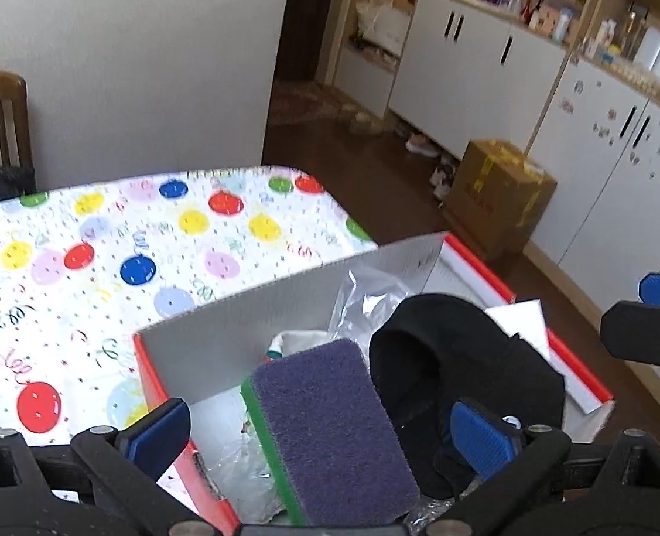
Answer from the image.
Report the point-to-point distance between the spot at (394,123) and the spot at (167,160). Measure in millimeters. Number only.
1754
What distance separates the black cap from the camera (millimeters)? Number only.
249
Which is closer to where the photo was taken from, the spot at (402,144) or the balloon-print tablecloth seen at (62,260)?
balloon-print tablecloth seen at (62,260)
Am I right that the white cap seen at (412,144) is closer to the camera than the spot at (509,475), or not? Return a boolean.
not in frame
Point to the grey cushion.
grey cushion not visible
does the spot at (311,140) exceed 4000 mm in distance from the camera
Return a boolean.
false
